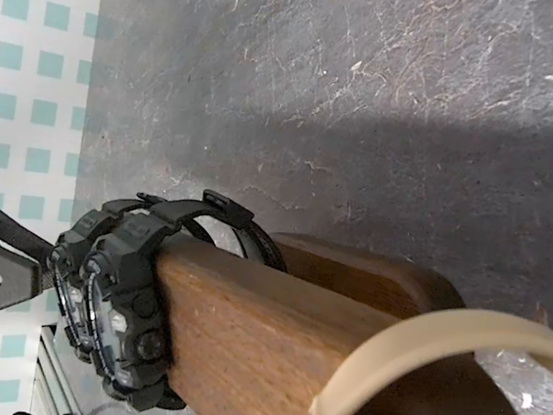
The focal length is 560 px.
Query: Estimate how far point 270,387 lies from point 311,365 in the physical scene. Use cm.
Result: about 2.0 centimetres
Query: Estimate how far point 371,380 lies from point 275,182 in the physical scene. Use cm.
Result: about 22.0 centimetres
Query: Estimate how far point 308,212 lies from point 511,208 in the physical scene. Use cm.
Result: about 11.5 centimetres
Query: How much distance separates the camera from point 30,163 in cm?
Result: about 76.4 centimetres
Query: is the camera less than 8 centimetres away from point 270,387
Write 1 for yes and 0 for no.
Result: 0
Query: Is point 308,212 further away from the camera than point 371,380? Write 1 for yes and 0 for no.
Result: 1
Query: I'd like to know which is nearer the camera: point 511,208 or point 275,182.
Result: point 511,208
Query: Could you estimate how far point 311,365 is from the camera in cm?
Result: about 11.6 centimetres
